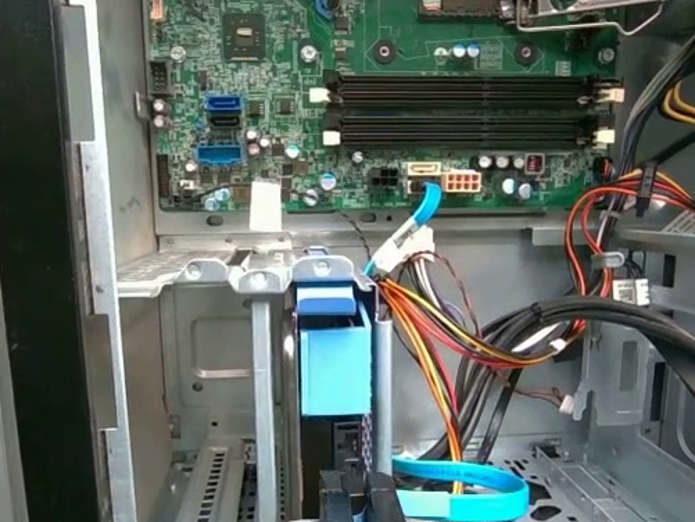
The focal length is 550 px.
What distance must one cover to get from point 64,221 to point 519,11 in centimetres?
25.6

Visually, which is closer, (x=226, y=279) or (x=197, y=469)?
(x=226, y=279)

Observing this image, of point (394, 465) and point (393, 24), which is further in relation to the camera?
point (393, 24)

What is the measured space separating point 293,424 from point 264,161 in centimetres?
16.1

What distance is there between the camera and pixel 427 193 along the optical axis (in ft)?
0.851

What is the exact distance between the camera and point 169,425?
12.10 inches

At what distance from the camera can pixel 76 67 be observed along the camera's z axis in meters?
0.134

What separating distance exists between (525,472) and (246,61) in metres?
0.275

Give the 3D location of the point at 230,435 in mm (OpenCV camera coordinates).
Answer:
(-69, 103, 316)

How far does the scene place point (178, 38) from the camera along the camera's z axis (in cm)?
28.1

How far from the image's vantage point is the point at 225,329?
31.3cm

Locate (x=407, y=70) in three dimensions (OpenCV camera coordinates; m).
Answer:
(0.031, -0.099, 0.294)

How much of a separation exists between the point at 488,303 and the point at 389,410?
0.171 m

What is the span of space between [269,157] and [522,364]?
16.3 centimetres

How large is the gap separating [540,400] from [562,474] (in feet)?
0.168

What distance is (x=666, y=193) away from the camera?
0.903 feet

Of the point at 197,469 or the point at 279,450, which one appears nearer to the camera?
the point at 279,450

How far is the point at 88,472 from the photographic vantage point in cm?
13.9

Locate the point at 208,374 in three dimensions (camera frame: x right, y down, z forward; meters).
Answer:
(-0.081, 0.066, 0.313)

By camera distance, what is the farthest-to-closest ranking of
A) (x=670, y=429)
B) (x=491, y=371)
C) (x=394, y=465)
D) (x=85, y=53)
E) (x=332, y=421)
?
(x=670, y=429) > (x=491, y=371) > (x=394, y=465) > (x=332, y=421) > (x=85, y=53)

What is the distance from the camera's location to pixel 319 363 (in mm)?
160

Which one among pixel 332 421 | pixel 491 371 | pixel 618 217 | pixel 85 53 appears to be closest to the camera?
pixel 85 53

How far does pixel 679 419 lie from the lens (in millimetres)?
319
